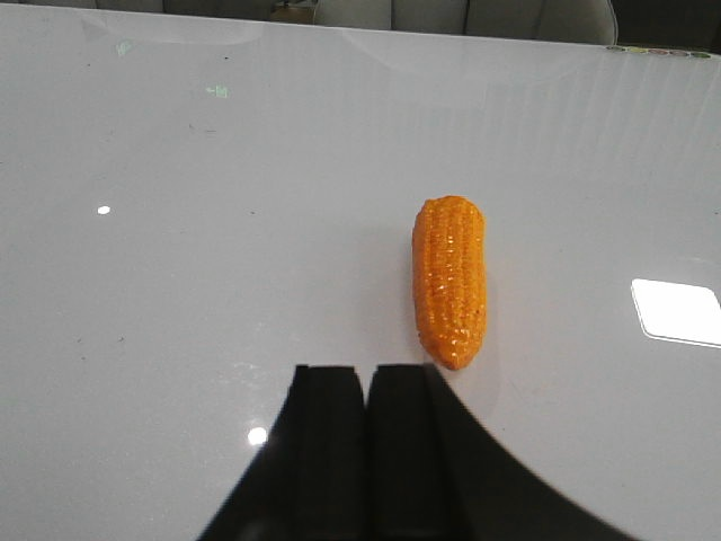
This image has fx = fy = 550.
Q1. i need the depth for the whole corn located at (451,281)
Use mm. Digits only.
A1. 310

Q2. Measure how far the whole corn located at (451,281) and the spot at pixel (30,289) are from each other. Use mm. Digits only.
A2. 261

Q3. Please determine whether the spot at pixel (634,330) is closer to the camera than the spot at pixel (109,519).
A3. No.

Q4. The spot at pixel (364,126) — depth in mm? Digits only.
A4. 564

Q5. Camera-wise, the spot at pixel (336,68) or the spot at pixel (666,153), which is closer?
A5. spot at pixel (666,153)

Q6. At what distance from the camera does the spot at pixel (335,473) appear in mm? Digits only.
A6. 80

